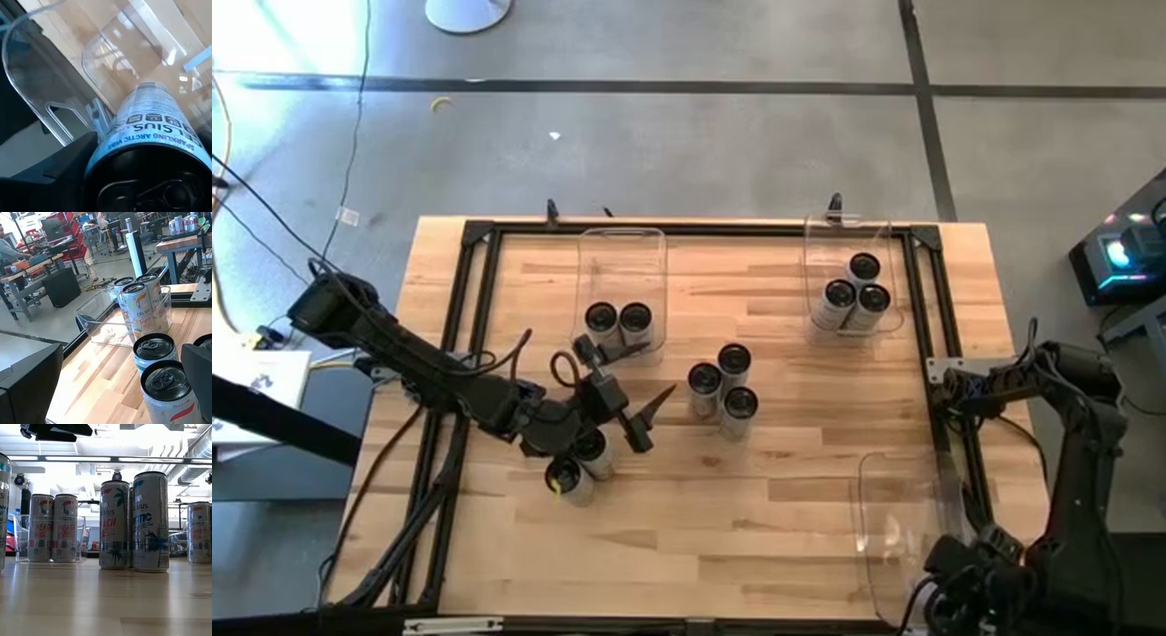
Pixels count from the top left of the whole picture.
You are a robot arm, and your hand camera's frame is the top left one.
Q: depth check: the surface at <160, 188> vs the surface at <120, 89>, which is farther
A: surface at <120, 89>
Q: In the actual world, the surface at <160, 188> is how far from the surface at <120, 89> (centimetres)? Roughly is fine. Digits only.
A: 16
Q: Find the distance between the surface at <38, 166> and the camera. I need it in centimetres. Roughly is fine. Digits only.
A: 7
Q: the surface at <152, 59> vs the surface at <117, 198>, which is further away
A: surface at <152, 59>
